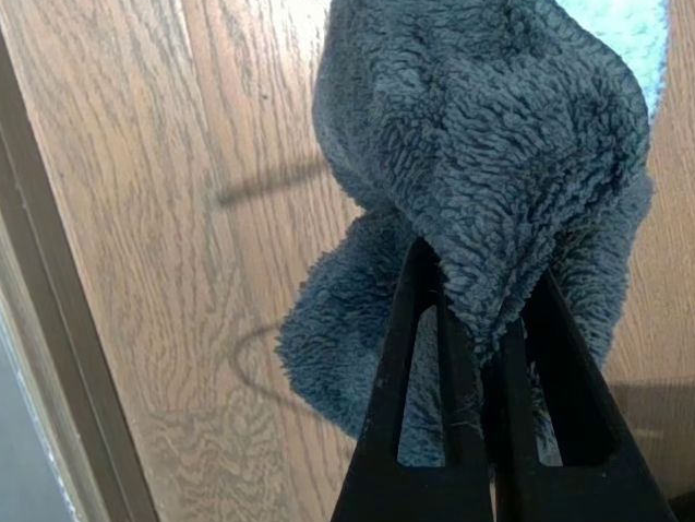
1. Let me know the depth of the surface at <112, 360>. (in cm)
About 57.4 centimeters from the camera.
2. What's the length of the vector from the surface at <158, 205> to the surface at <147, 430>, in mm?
195 millimeters
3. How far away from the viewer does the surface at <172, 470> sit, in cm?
Close to 60.8 centimeters.
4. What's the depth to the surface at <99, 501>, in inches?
21.7 inches.
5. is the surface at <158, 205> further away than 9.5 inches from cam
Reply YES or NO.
YES
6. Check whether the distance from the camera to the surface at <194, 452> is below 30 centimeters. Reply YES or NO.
NO
